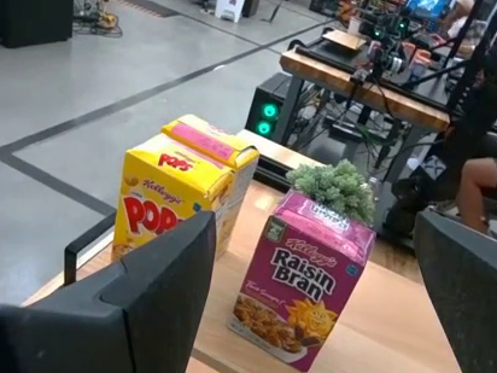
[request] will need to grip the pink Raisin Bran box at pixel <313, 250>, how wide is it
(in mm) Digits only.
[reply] 70
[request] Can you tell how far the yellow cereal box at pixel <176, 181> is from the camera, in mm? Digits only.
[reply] 269
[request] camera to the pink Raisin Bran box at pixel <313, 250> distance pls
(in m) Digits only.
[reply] 0.260
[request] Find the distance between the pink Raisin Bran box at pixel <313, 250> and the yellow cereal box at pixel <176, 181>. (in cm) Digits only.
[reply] 10.4
